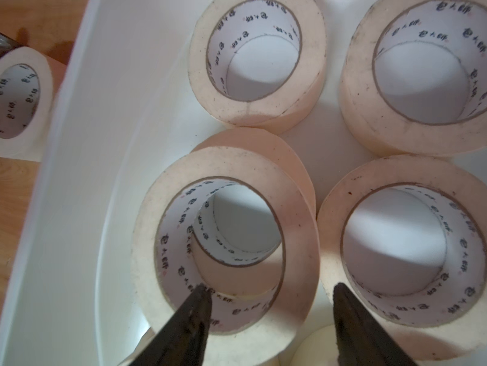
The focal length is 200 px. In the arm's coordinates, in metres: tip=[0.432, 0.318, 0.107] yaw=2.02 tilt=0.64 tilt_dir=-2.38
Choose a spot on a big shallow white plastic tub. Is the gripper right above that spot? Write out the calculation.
Big shallow white plastic tub: at (131, 120)
Where the gripper would land: (276, 286)
Gap right in the picture ≈ -0.138 m
Gap up in the picture ≈ 0.109 m
Picture right, in the arm's axes = (cos(yaw), sin(yaw)) = (cos(2.02), sin(2.02)) = (-0.434, 0.901)
Picture up, in the arm's axes = (-sin(yaw), cos(yaw)) = (-0.901, -0.434)
Move = gap right × picture right + gap up × picture up = -0.138 × (-0.434, 0.901) + 0.109 × (-0.901, -0.434) = (-0.038, -0.172) m
Goal = tip + move = (0.432, 0.318) + (-0.038, -0.172) = (0.394, 0.146) m
Distance to move = √((-0.038)² + (-0.172)²) = 0.176 m
Lined up (within 0.02 m)? 0.176 ≥ 0.02, so no
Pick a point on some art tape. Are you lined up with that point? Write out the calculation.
Art tape: at (232, 22)
Where the gripper would land: (276, 286)
Gap right in the picture ≈ -0.049 m
Gap up in the picture ≈ 0.191 m
Picture right, in the arm's axes = (cos(yaw), sin(yaw)) = (cos(2.02), sin(2.02)) = (-0.434, 0.901)
Picture up, in the arm's axes = (-sin(yaw), cos(yaw)) = (-0.901, -0.434)
Move = gap right × picture right + gap up × picture up = -0.049 × (-0.434, 0.901) + 0.191 × (-0.901, -0.434) = (-0.151, -0.127) m
Goal = tip + move = (0.432, 0.318) + (-0.151, -0.127) = (0.281, 0.191) m
Distance to move = √((-0.151)² + (-0.127)²) = 0.197 m
Lined up (within 0.02 m)? 0.197 ≥ 0.02, so no
